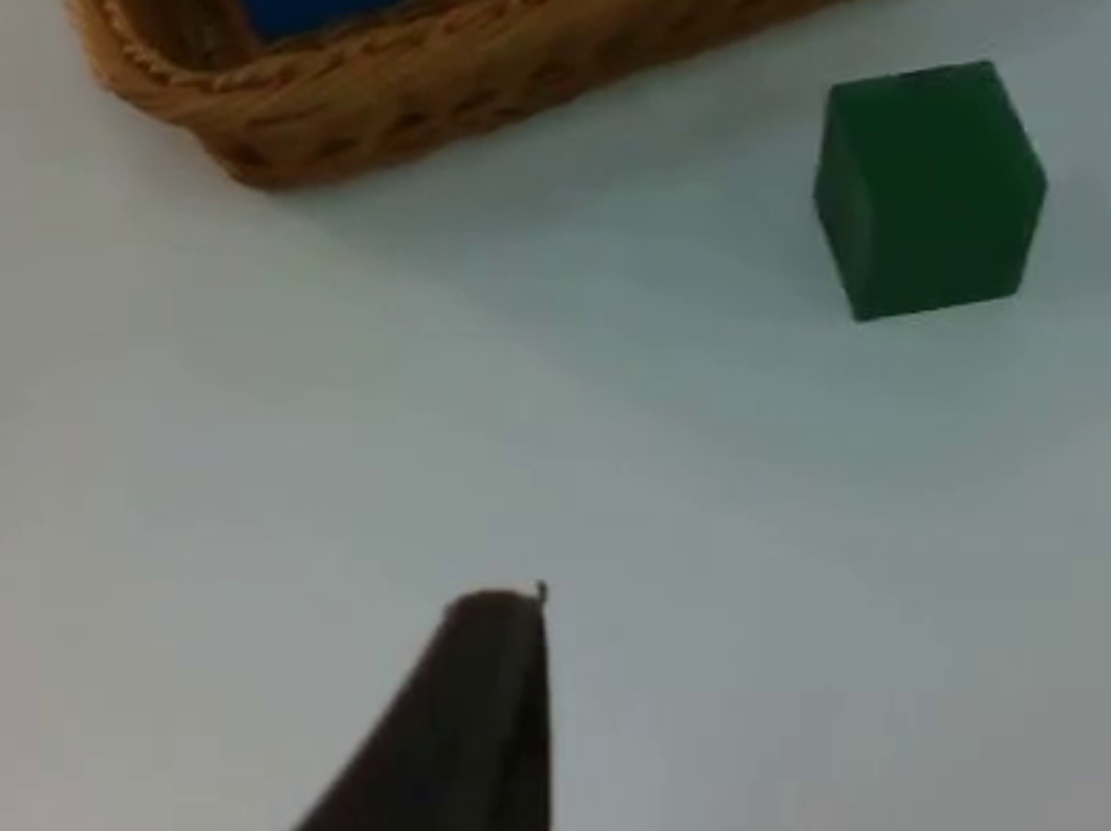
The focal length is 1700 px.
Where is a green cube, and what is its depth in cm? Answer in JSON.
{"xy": [930, 191], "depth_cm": 45.0}
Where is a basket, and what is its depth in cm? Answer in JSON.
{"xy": [485, 74], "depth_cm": 50.3}
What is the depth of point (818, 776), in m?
0.40
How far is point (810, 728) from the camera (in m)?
0.41
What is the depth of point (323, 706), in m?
0.41
